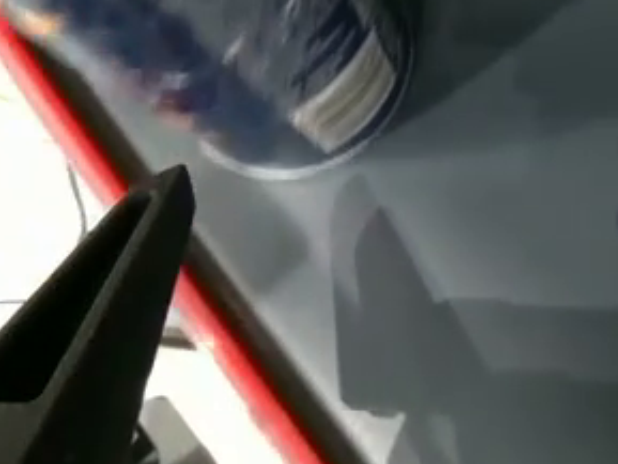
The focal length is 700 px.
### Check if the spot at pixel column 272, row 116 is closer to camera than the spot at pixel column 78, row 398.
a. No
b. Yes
a.

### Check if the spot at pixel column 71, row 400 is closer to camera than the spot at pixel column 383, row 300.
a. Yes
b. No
a.

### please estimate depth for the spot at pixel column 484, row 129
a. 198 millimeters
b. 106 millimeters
a.

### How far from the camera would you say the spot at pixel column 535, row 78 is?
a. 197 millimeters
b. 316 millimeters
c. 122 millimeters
a.

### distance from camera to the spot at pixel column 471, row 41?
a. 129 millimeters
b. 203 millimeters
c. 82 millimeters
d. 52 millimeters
b.

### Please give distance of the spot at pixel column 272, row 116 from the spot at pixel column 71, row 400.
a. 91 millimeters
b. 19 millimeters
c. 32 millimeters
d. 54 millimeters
a.

